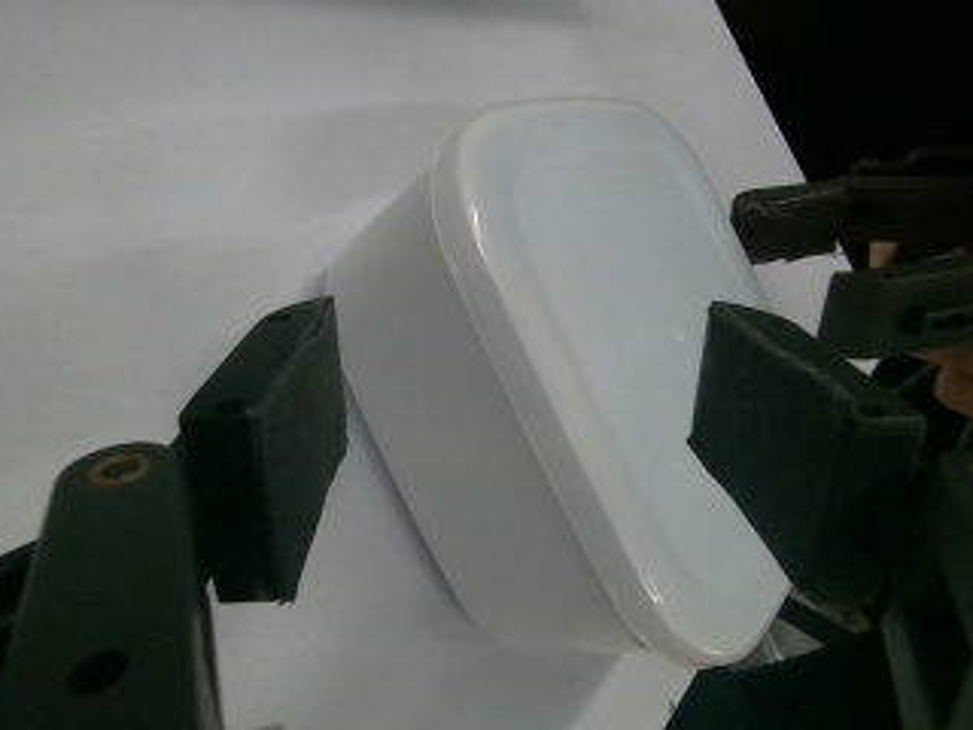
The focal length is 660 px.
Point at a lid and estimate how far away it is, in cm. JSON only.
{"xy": [591, 247], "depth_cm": 14.2}
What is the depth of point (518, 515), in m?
0.140
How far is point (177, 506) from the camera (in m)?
0.066
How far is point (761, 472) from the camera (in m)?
0.092
